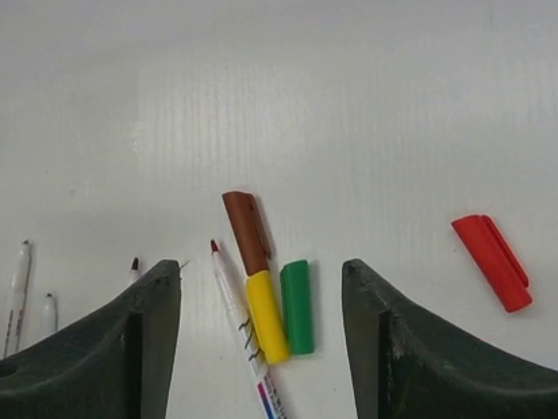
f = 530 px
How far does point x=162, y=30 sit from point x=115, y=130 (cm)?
About 6.2 cm.

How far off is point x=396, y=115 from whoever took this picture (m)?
Estimated at 0.240 m.

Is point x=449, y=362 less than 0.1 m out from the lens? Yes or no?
Yes

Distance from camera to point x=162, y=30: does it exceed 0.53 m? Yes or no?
No

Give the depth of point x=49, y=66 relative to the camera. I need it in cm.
Somewhere near 32.3 cm.

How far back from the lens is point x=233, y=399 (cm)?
It's roughly 25.1 cm from the lens.

